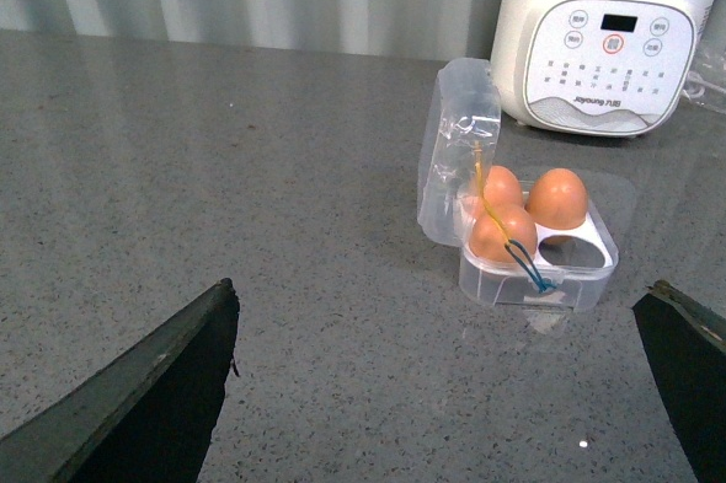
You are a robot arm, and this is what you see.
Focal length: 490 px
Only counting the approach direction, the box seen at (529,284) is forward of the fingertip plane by 0.159 m.
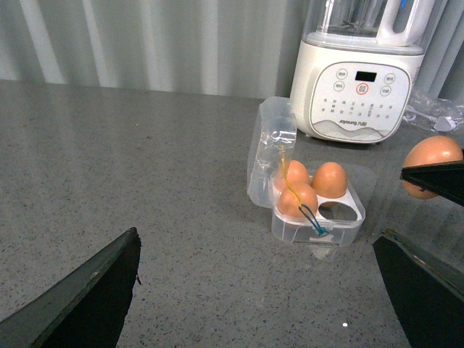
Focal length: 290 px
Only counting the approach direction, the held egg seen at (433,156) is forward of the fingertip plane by 0.138 m.
